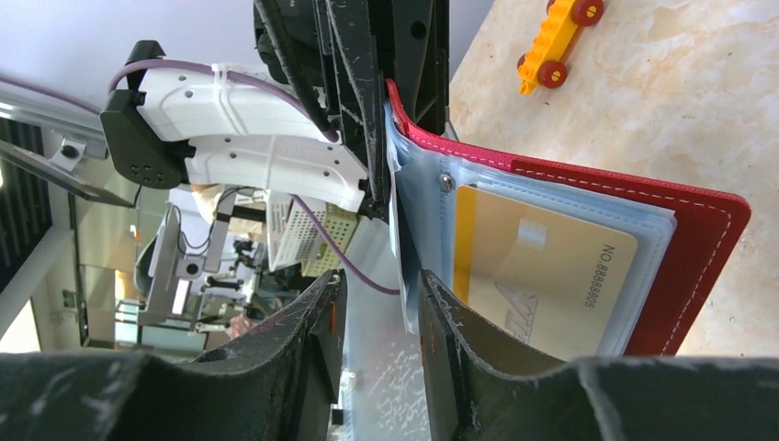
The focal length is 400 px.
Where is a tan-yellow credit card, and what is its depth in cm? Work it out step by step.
Pixel: (542, 262)
Opposite edges: (455, 253), (615, 302)
Span in the image = sqrt((615 - 455)**2 + (302 - 253)**2) = 167 px
Real span ~ 5.2 cm
Distance from the camera = focal length * real span / span in the image = 400 * 5.2 / 167 = 12.5 cm
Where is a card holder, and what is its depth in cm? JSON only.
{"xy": [709, 211], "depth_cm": 9.6}
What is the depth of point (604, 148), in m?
0.348
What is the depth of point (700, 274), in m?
0.101
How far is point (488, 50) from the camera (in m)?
0.577
